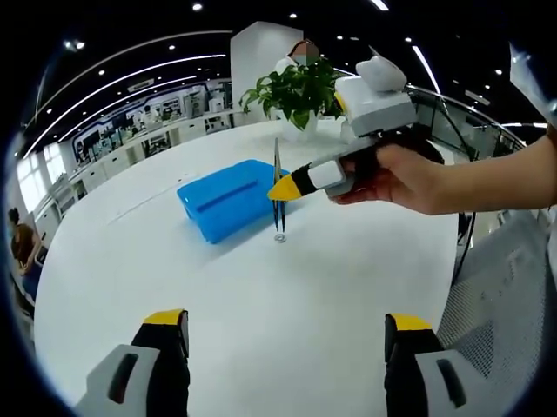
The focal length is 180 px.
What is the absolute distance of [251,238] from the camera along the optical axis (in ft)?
0.841

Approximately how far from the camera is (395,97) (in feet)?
0.356

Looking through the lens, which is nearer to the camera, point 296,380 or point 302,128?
point 296,380

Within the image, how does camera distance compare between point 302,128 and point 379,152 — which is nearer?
point 379,152

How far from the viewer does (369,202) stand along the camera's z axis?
1.069 ft

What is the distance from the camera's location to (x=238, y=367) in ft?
0.418

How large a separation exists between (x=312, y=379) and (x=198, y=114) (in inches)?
133.67

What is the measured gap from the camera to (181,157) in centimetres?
58.7

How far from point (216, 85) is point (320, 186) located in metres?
5.474

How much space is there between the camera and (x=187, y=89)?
3234 mm

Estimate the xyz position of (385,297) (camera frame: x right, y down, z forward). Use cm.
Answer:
(11.3, 8.4, 18.0)

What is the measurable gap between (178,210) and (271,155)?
319 mm

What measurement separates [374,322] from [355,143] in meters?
0.179

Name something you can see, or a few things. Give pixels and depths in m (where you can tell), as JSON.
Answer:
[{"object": "potted plant", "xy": [296, 91], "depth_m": 0.440}, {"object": "tweezers", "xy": [277, 165]}, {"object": "washer", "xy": [278, 237], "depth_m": 0.258}, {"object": "blue container", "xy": [224, 202], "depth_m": 0.322}]

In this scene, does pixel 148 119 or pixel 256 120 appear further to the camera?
pixel 148 119

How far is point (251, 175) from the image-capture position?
0.362m

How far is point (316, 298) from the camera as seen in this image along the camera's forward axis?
0.186 metres

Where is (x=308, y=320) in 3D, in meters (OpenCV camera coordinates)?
(0.020, 0.096, 0.167)
